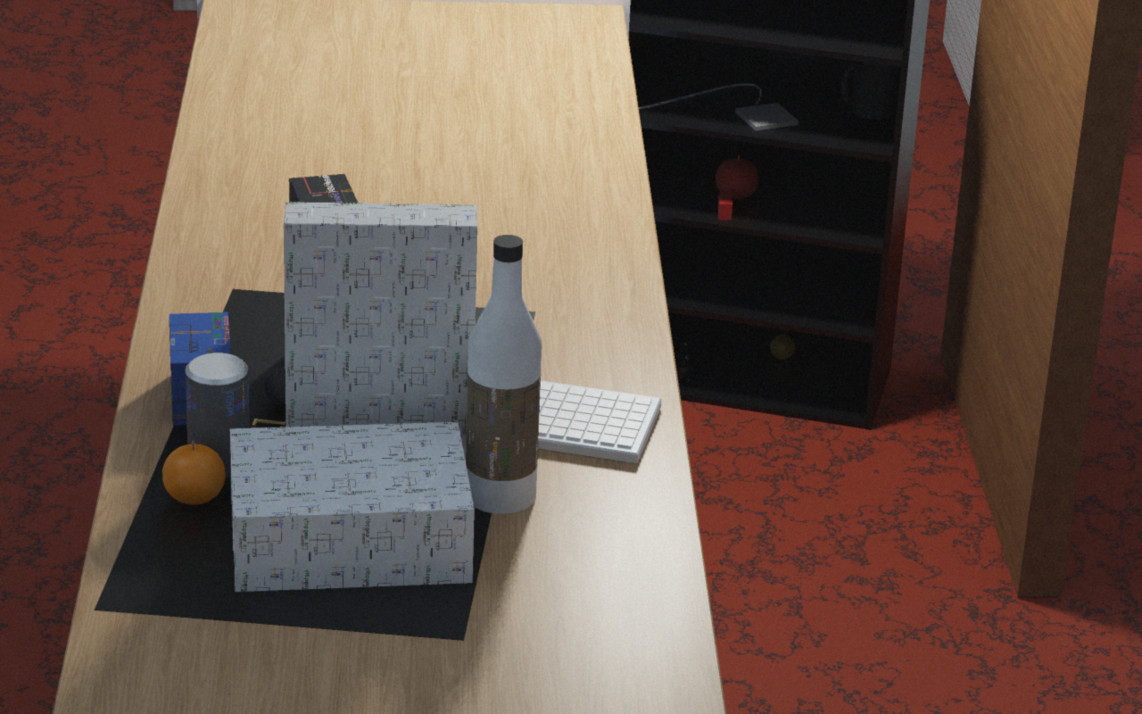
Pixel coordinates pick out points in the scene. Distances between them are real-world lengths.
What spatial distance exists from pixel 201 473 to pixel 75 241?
235.1 cm

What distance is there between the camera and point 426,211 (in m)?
2.890

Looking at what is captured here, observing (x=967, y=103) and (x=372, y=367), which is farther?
(x=967, y=103)

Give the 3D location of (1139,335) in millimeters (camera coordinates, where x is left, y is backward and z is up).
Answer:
(-1016, -5002, 39)

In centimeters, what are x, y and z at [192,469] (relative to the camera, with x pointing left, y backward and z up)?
(39.3, -290.2, -11.6)

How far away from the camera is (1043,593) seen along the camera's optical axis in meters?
4.231

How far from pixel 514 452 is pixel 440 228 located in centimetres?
24.8

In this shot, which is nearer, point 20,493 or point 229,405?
point 229,405

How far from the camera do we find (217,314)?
314.5 cm

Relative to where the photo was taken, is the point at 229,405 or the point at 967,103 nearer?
the point at 229,405

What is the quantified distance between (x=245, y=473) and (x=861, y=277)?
213.2cm

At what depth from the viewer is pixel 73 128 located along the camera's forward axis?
5.613 m

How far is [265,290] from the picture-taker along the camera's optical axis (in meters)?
3.373

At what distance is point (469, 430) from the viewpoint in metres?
2.921

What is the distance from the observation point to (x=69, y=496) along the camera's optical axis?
4.387 metres

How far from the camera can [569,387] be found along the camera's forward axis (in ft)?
10.368

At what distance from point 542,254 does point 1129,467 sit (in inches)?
58.69
